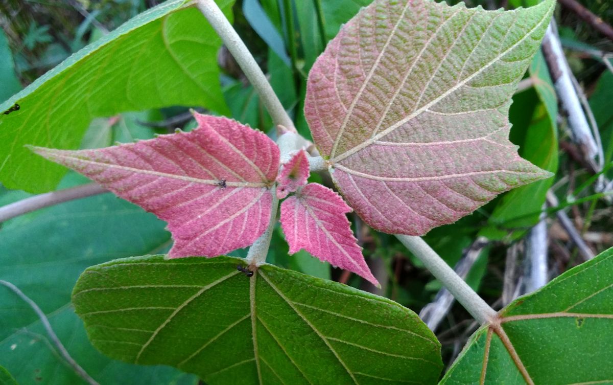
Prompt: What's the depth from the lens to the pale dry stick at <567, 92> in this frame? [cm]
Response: approx. 22.7cm

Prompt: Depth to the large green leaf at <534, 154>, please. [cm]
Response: approx. 22.8cm

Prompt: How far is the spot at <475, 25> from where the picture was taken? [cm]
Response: approx. 13.6cm

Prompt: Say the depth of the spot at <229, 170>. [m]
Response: approx. 0.133m

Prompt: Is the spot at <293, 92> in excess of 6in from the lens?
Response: yes

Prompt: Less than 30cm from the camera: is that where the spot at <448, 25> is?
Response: yes

